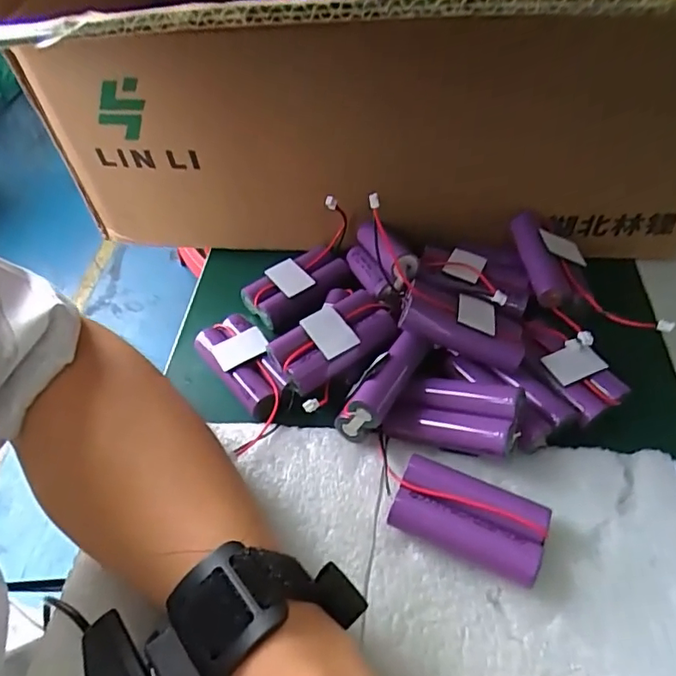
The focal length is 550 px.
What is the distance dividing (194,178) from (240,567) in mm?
247

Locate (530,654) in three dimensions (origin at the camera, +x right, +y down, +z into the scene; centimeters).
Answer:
(7.7, 12.7, 22.0)

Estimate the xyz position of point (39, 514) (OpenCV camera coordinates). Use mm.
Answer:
(-286, 169, 525)

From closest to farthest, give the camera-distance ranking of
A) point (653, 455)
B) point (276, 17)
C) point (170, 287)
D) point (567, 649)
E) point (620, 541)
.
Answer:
point (276, 17)
point (567, 649)
point (620, 541)
point (653, 455)
point (170, 287)

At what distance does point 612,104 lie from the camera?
0.265 m

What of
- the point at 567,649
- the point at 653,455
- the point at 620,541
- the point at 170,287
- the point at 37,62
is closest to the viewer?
the point at 567,649

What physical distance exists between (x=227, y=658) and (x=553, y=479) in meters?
0.171

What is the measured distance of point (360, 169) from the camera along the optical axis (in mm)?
298

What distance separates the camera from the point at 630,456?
0.272m

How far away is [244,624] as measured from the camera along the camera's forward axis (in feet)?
0.578

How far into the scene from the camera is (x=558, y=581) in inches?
9.28

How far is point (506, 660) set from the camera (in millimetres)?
220

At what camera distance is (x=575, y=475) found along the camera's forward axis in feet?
0.878

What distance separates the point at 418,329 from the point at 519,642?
0.148 m

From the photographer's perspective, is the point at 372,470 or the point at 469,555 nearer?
the point at 469,555

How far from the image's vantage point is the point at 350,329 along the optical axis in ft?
0.976

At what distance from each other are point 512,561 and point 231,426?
0.154 m

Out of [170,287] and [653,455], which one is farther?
[170,287]

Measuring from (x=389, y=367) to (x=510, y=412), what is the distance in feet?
0.204

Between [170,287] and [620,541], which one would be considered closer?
[620,541]

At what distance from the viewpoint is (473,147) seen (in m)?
0.276

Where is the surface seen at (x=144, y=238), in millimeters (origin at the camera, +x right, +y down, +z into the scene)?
(-142, -74, 404)

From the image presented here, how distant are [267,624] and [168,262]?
4.484 feet
